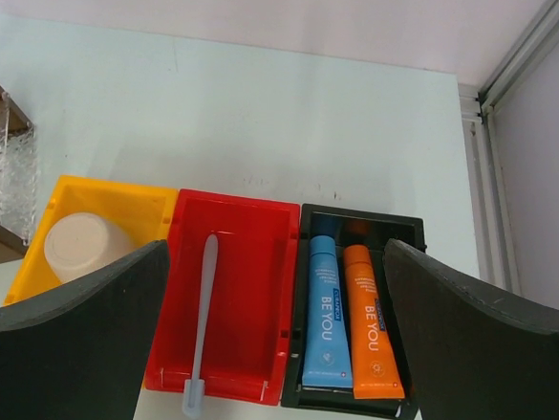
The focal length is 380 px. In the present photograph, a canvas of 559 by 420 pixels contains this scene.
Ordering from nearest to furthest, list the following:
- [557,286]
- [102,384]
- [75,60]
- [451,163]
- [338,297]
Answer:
1. [102,384]
2. [338,297]
3. [557,286]
4. [451,163]
5. [75,60]

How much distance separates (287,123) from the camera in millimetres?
509

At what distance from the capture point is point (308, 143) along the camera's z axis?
0.50m

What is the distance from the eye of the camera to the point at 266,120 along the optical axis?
51.0 centimetres

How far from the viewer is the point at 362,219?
1.215ft

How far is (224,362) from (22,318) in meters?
0.32

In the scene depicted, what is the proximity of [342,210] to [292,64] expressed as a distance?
0.29 m

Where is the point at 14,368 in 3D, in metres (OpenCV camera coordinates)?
(-0.045, 0.027, 0.063)

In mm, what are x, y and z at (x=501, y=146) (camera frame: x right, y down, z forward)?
(329, -94, 550)

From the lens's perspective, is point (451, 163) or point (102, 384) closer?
point (102, 384)

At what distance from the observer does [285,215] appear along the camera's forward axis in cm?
37.4

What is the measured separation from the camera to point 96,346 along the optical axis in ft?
0.29

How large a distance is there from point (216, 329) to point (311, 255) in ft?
0.41

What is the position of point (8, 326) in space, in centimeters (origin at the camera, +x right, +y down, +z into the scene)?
(-4.9, 2.1, 6.7)

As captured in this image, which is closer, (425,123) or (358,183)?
(358,183)

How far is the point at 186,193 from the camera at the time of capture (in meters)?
0.37

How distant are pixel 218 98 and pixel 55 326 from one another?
485 millimetres

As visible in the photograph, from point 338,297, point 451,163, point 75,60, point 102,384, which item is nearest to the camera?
point 102,384

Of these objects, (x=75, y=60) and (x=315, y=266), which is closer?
(x=315, y=266)

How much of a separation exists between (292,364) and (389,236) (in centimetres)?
16.4

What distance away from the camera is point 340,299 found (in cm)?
37.6

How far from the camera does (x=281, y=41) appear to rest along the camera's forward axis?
0.55 metres

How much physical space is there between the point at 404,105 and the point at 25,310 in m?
0.54
